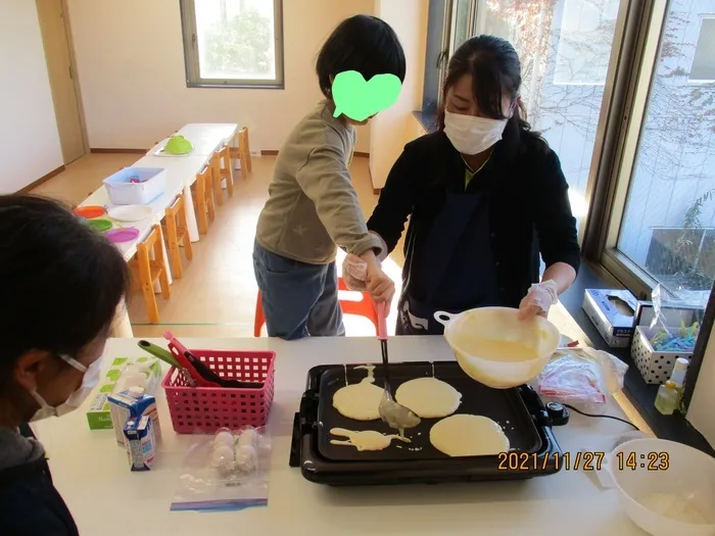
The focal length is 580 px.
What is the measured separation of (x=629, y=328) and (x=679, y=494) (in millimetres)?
524

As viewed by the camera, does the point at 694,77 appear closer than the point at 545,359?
No

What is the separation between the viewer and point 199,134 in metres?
4.83

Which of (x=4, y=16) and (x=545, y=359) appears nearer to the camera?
(x=545, y=359)

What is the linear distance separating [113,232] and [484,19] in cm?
254

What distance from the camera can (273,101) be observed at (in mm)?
6258

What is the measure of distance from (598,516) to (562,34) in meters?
2.06

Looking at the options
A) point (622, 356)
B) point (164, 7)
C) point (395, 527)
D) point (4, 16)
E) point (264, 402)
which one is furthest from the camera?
point (164, 7)

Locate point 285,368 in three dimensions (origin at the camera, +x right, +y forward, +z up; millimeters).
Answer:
(-165, 1330, -229)

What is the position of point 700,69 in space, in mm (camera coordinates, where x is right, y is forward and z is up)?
(883, 1500, 511)

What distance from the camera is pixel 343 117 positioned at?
1355 millimetres

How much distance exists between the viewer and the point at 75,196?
16.3 feet

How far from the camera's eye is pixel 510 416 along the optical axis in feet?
3.69

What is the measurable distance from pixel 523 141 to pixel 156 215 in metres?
2.08

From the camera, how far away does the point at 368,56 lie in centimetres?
126

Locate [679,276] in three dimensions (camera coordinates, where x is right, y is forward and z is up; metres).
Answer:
(0.89, 1.62, -0.02)

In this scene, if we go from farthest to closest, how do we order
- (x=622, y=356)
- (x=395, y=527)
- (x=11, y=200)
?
(x=622, y=356)
(x=395, y=527)
(x=11, y=200)

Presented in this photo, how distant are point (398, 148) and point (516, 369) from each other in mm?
4035

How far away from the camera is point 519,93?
1.37m

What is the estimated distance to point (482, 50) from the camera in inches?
49.5

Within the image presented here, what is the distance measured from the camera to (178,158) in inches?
158

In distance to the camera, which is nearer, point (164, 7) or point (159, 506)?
point (159, 506)

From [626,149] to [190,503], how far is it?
1.57m
